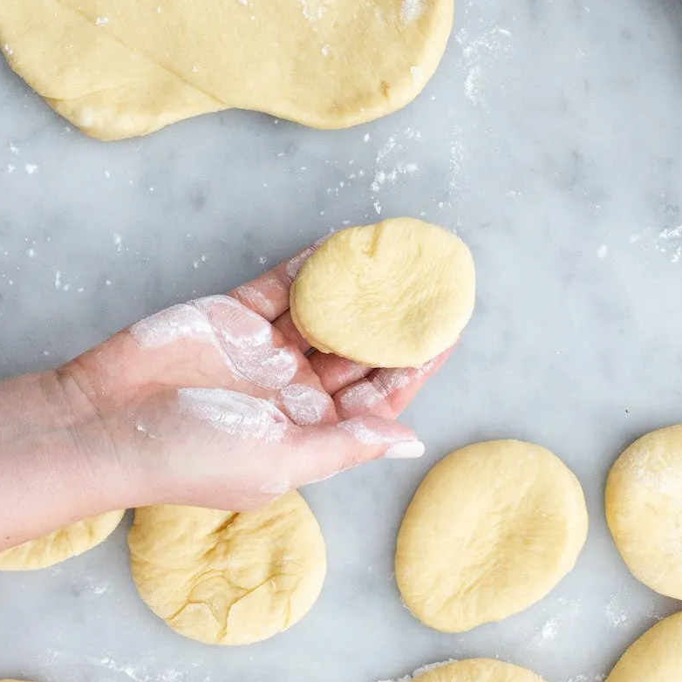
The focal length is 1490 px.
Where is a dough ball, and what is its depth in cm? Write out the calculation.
Position in the image: (228, 569)
Opposite edges: (131, 569), (325, 569)
Size in the image = 325 − 131 = 194 px
Physical size ≈ 8.5 cm
Depth = focal length × physical size / size in the image = 1490 × 8.5 / 194 = 65.3 cm
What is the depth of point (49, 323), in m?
0.668
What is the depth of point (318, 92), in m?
0.654
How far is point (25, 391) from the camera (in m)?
0.617
